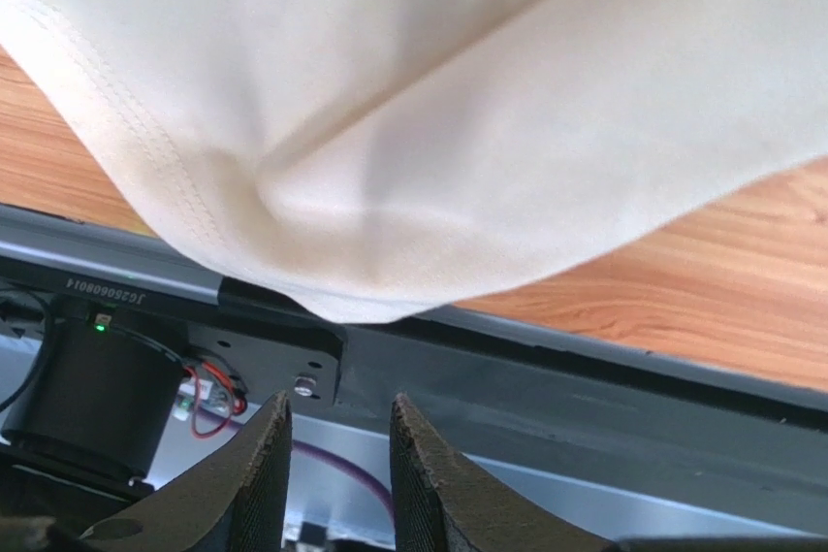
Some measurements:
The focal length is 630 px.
Only counting the approach direction, the cloth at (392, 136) is forward of the fingertip plane by 5 centimetres.
Relative to the end effector, the cloth falls on the right.
